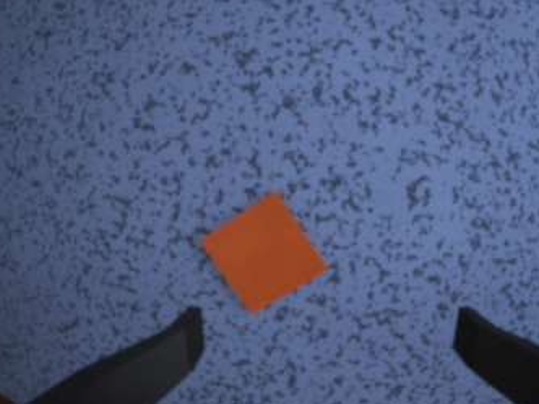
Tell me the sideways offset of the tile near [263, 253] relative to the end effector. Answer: 0.042 m left
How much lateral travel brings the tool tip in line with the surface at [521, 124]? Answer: 0.157 m right
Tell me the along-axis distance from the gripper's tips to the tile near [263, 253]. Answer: ~0.107 m
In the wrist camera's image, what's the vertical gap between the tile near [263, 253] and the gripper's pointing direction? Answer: 0.005 m up
